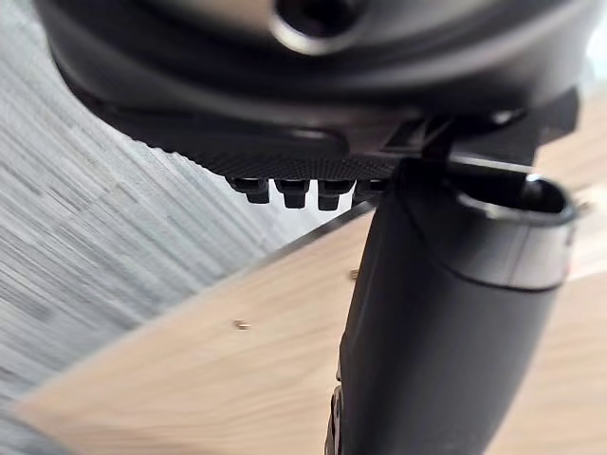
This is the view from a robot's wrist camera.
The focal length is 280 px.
In this picture, how far from the camera is pixel (x=418, y=57)?

3.9 cm

In this picture, how far from the camera is pixel (x=110, y=243)?

72.1 cm

In this picture, how far from the camera is pixel (x=145, y=244)?

79.3 cm

In this picture, how far from the camera is pixel (x=43, y=172)?

64.6 cm

In this picture, how far from the camera is pixel (x=476, y=71)?

4.0 cm

In this picture, how far from the camera is pixel (x=351, y=274)?

17.1 cm

